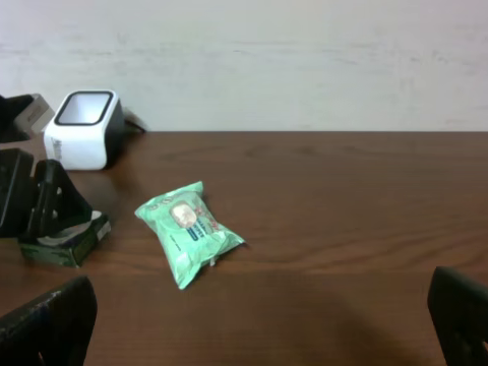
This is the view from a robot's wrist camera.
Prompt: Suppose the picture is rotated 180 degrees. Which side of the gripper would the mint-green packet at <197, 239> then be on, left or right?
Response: Right

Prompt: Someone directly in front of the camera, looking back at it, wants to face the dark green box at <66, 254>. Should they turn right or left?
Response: Right

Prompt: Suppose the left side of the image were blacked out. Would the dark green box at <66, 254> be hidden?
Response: Yes

